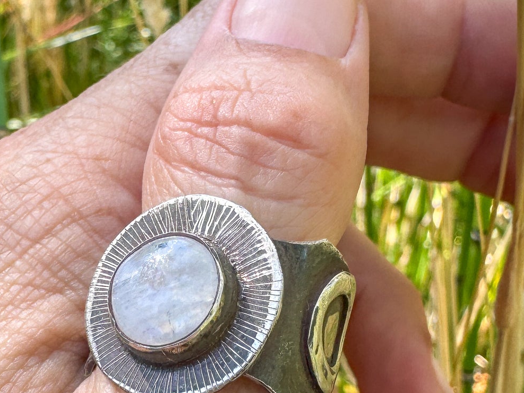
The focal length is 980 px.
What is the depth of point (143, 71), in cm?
12.4
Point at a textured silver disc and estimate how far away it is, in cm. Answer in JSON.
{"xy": [237, 335], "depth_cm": 9.5}
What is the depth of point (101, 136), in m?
0.119
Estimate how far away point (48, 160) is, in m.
0.117
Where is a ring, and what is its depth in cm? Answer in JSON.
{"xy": [216, 306], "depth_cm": 9.3}
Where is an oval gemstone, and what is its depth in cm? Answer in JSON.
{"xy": [164, 291], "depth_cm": 9.5}
